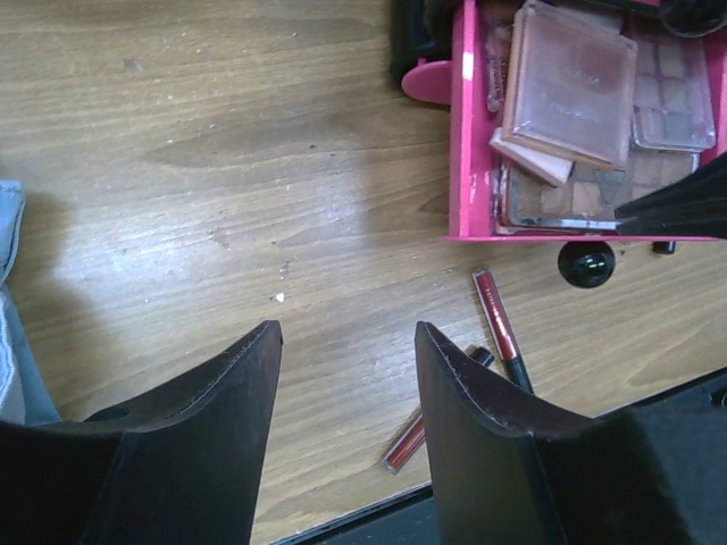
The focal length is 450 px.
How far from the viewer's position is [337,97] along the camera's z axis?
299 mm

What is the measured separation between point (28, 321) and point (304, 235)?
162 millimetres

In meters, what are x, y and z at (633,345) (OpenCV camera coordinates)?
(0.215, 0.055, 0.356)

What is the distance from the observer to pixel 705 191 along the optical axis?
0.169m

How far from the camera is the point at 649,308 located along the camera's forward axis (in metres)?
0.362

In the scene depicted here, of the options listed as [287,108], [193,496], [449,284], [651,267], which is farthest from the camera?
[651,267]

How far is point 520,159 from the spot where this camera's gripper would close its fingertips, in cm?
13.4

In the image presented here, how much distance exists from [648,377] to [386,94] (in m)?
0.304

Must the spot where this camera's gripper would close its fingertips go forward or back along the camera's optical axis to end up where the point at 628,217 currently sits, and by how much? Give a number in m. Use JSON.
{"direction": "forward", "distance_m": 0.054}

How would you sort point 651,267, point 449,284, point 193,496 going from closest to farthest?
point 193,496 < point 449,284 < point 651,267

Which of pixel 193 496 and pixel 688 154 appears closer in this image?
pixel 193 496

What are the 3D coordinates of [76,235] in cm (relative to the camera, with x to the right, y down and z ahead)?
(-16.6, -2.4, 25.2)

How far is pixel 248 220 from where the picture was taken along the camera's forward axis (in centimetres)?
27.9

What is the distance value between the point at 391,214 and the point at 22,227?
0.714 ft

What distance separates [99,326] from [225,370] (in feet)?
0.640

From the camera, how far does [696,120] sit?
0.255 meters

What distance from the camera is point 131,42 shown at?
26.6 centimetres

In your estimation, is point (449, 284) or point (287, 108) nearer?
point (287, 108)

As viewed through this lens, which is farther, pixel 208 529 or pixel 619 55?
pixel 619 55

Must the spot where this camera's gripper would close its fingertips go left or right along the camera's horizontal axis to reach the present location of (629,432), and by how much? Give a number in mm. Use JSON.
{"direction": "right", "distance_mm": 27}

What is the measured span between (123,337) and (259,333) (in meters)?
0.165

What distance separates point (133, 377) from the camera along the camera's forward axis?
256mm

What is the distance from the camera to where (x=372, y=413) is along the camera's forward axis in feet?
0.965

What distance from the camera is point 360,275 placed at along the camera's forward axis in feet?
0.973

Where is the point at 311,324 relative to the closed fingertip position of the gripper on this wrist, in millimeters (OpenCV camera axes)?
(-29, 11, 137)

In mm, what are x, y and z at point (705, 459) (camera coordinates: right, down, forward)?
(24, 13, 31)

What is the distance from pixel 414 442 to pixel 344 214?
157 millimetres
